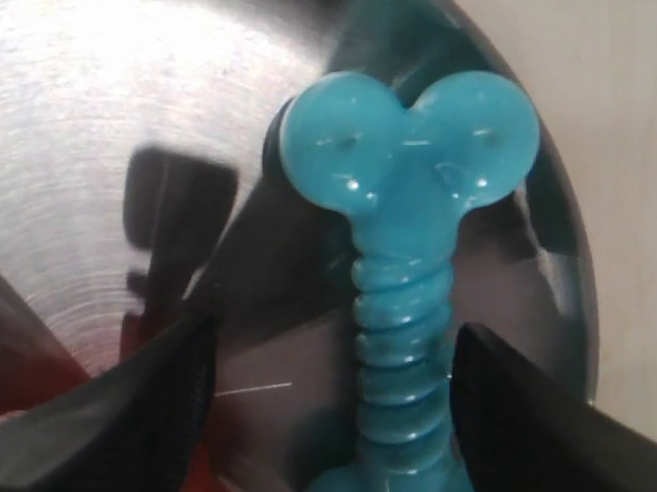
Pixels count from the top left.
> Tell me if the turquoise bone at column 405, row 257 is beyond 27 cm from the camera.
Nope
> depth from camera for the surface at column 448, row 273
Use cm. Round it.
13 cm
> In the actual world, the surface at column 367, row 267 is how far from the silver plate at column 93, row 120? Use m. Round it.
0.07 m
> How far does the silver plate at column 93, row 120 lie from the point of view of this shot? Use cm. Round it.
12 cm
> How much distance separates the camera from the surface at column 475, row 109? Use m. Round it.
0.12 m
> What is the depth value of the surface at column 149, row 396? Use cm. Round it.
8 cm
